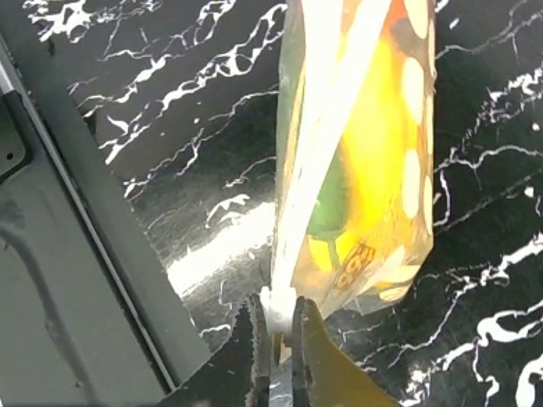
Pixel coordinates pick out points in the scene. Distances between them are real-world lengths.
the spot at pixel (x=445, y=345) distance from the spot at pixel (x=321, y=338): 0.287m
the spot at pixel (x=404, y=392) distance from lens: 0.361m
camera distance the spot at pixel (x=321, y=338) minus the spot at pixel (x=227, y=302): -0.296m
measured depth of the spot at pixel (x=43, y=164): 0.463m
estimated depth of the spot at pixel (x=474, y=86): 0.405m
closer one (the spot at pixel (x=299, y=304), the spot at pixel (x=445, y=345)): the spot at pixel (x=299, y=304)
